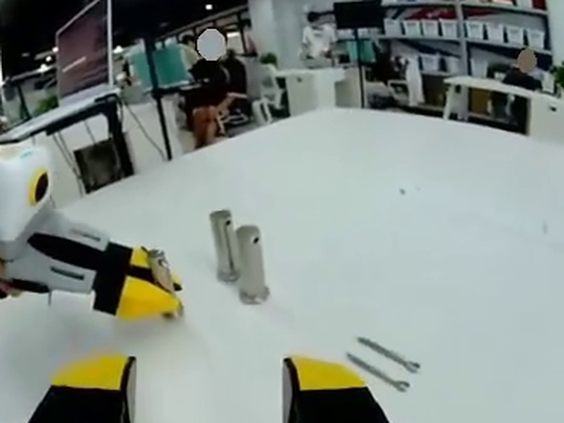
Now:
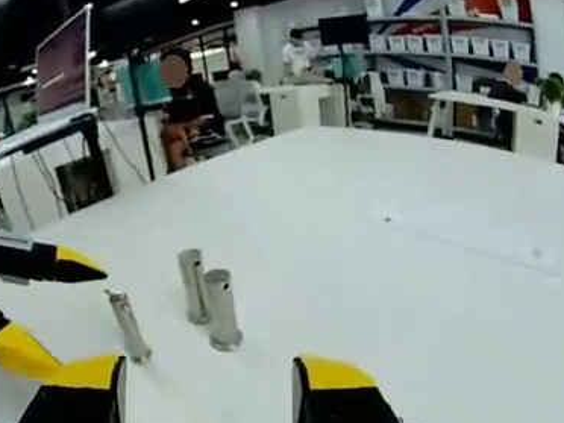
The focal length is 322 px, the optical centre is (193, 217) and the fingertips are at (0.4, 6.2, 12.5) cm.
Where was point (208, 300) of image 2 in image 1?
[238, 258]
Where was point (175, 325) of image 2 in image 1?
[206, 281]
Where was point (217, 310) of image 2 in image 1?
[247, 264]
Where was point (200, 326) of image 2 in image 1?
[229, 283]
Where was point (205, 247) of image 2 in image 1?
[232, 210]
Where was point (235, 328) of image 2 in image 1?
[263, 283]
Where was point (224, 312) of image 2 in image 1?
[253, 267]
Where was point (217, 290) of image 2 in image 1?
[247, 244]
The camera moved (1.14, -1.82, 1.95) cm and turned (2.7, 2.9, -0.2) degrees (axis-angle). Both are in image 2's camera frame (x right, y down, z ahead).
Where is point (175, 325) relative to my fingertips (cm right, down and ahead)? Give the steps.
Same point in image 1: (206, 281)
Lens distortion: too large to triangulate
Depth ≈ 27.2 cm
Right of the camera ≈ -1.6 cm
Down from the camera ≈ 9.5 cm
Offset = (right, down, depth) - fingertips = (-1.6, 9.5, 27.2) - (0.4, 6.2, 12.5) = (-2.0, 3.3, 14.7) cm
Between the fingers? no
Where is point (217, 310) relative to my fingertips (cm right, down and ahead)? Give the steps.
Same point in image 1: (247, 264)
Lens distortion: small
Without the rotation = (247, 264) rotated by (-2.7, -2.9, 0.2) degrees = (231, 279)
Disparity in y = 279 - 310 = -31 px
Pixels from centre = 279 - 217 = 62 px
Depth = (focal length × move down - pixels from centre × move ahead) / disparity = (322 × (-1.82) - 62 × 1.95) / (-31) = (-586.04 - 120.9) / (-31) = -706.94 / (-31) = 22.8 cm
Right of the camera ≈ 1.8 cm
Down from the camera ≈ 6.8 cm
Offset = (right, down, depth) - fingertips = (1.8, 6.8, 22.8) - (0.4, 6.2, 12.5) = (1.4, 0.6, 10.3) cm
Between the fingers? no
